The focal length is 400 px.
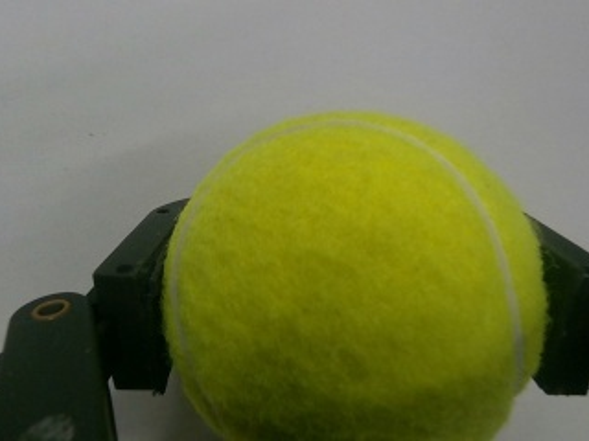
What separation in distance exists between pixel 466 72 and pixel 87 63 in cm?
14.4

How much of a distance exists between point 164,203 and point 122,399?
0.185 feet

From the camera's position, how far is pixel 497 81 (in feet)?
0.545

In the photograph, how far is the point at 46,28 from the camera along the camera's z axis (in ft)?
0.437

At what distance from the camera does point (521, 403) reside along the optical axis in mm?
118

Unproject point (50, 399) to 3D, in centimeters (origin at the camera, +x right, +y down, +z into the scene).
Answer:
(-3.1, 2.3, 5.1)

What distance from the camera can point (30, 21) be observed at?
0.133m

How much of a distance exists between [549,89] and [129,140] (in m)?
0.170

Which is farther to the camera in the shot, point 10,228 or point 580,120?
point 580,120

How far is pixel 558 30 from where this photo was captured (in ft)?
0.611

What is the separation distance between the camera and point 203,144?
0.129 meters

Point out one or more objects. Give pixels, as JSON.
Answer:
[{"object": "yellow tennis ball", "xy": [350, 276]}]

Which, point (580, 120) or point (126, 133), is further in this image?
point (580, 120)

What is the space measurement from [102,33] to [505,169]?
15.3 centimetres

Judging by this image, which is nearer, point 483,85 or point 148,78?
point 148,78

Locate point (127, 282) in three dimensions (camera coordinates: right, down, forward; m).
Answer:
(-0.029, 0.011, 0.070)

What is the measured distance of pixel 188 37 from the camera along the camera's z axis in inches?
5.64

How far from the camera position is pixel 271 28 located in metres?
0.152
